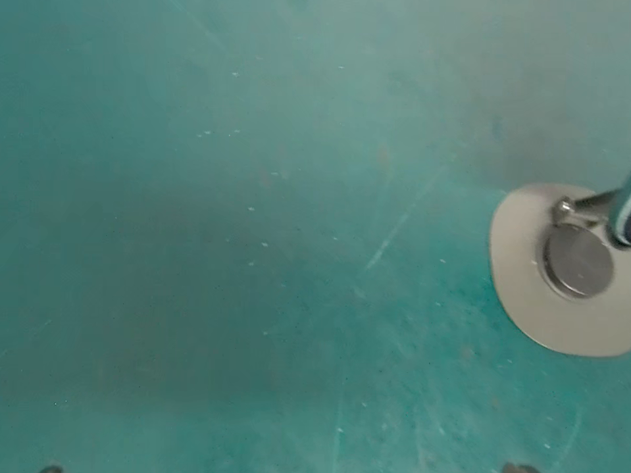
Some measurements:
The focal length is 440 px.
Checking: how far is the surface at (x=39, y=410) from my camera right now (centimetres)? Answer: 17.6
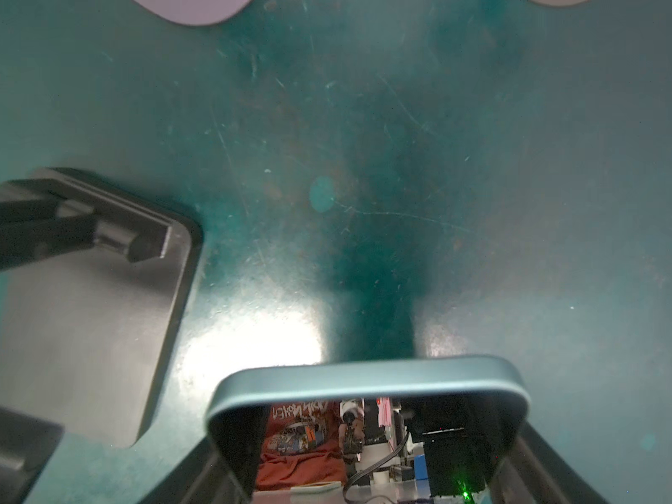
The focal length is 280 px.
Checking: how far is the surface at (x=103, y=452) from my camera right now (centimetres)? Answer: 17.0
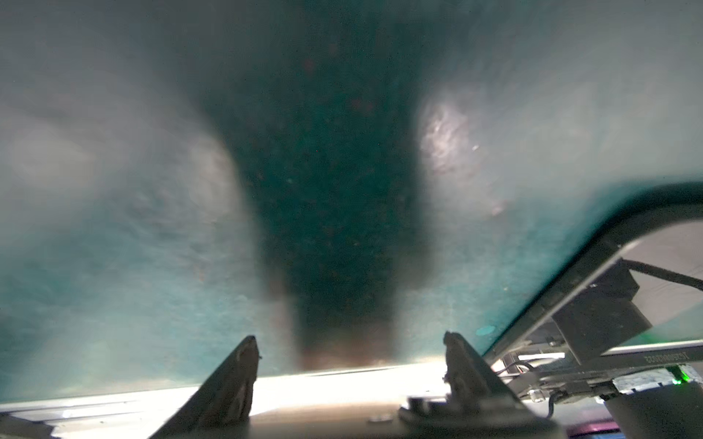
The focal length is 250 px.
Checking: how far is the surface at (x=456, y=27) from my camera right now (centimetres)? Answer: 4.7
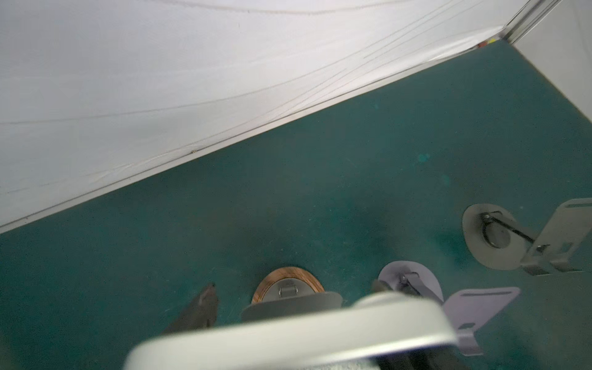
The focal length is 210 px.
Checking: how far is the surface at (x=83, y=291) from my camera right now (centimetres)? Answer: 25.1
